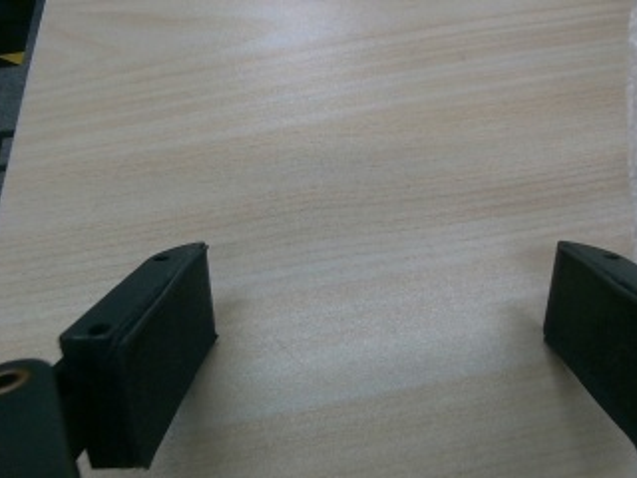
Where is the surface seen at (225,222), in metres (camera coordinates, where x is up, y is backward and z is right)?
(0.006, -0.146, -0.030)

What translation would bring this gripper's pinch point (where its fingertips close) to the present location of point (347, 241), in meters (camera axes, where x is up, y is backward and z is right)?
(0.007, -0.027, -0.008)

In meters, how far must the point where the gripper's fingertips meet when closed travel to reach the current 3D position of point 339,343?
0.028

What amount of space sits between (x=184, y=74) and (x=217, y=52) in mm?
17

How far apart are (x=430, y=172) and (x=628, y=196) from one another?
0.067 meters

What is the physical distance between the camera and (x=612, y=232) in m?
0.135

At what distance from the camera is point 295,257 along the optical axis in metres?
0.138

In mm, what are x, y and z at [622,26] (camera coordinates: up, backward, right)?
(92, -176, 131)

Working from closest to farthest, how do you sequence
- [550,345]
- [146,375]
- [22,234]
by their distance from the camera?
[146,375] → [550,345] → [22,234]

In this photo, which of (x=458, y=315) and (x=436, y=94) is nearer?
(x=458, y=315)

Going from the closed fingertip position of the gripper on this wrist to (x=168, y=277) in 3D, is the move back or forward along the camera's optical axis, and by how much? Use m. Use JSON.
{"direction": "back", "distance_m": 0.027}

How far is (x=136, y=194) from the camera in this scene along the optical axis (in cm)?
15.3

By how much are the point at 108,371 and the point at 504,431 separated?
98 mm

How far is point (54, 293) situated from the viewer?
0.461ft

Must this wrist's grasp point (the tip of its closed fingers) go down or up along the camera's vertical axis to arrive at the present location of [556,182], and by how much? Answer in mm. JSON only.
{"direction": "up", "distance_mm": 27}

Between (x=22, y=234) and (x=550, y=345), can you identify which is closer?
(x=550, y=345)

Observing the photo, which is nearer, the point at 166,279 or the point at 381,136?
the point at 166,279

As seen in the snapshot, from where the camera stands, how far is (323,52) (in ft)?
0.584

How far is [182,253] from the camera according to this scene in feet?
0.312

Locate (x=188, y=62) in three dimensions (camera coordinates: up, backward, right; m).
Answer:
(0.072, -0.180, -0.053)

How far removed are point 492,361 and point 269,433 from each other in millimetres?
65

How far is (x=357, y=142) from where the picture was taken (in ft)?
0.512

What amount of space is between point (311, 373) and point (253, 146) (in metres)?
0.083

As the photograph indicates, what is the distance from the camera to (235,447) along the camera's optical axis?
0.116 metres

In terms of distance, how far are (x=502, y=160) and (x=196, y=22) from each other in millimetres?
141

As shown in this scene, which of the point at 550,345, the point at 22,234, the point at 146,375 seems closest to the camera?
the point at 146,375

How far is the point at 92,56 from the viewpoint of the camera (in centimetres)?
18.5
